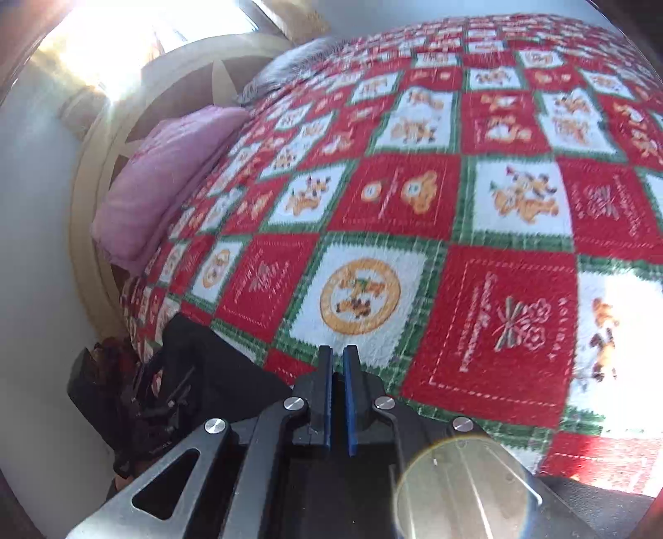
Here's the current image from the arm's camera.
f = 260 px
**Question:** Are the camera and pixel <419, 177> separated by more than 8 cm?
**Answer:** Yes.

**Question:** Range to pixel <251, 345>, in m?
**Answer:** 0.201 m.

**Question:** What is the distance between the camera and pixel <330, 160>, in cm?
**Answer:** 27.1 cm.

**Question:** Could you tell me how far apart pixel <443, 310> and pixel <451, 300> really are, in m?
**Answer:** 0.008 m.

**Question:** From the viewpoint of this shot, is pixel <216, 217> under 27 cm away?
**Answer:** No.

